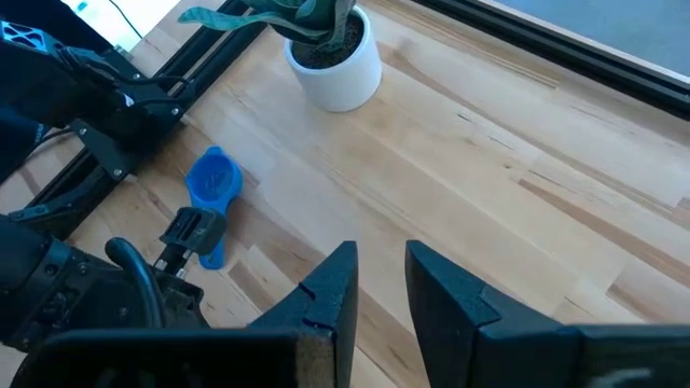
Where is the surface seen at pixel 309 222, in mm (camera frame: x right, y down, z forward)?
(-46, 30, 386)

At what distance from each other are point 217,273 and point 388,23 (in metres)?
0.375

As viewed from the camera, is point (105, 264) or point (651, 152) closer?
point (105, 264)

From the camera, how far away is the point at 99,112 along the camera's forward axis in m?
0.402

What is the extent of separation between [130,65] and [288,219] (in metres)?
0.353

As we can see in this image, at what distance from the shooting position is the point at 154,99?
1.494 feet

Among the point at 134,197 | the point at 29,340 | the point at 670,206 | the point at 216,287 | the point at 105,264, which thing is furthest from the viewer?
the point at 134,197

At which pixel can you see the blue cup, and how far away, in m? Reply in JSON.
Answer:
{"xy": [211, 184], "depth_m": 0.410}

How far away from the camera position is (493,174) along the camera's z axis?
35.5cm

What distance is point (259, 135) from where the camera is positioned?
0.443 m

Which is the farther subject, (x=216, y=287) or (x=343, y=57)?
(x=216, y=287)

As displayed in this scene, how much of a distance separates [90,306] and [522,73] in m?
0.433

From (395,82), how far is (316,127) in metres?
0.109

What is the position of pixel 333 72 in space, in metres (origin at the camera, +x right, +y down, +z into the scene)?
(-0.019, -0.126, 0.358)

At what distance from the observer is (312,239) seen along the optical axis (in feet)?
1.242

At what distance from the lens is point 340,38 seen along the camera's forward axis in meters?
0.342

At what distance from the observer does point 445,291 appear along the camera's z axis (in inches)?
2.86

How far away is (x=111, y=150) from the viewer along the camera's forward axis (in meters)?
0.461
